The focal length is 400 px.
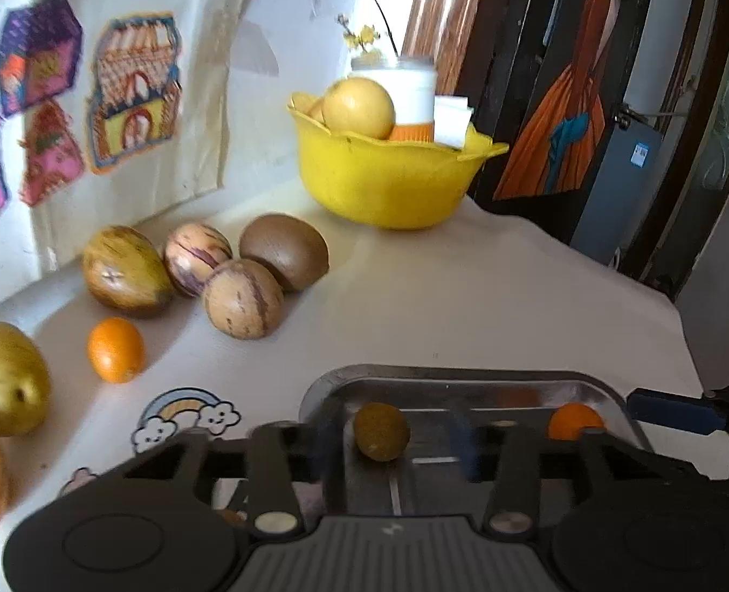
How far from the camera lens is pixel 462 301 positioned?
12.03 inches

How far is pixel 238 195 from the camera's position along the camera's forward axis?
369 millimetres

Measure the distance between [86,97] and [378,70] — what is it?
0.23 metres

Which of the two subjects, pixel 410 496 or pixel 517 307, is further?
pixel 517 307

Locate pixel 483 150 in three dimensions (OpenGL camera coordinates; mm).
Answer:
(115, 144, -362)

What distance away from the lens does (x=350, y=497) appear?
161 mm

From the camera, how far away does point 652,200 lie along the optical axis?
5.947 ft

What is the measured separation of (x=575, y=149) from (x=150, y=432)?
1.15 metres

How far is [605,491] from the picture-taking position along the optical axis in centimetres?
5.9

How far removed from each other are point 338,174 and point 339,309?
125 mm

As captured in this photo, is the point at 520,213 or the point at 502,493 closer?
the point at 502,493

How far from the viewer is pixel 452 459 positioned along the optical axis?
0.19 meters

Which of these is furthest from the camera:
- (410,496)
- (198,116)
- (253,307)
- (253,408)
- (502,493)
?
(198,116)

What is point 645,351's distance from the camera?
29.5 centimetres

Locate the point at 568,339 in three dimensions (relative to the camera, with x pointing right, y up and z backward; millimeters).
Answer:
(163, -34, -290)

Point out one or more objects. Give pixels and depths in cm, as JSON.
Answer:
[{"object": "small yellow-green fruit", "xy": [381, 431], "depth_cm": 17.3}, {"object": "yellow bowl", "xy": [389, 179], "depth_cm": 31.5}, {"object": "big yellow fruit", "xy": [357, 108], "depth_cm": 27.3}, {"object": "white jar", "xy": [411, 85], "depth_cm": 30.5}]

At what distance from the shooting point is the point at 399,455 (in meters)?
0.18

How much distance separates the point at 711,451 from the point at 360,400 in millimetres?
261
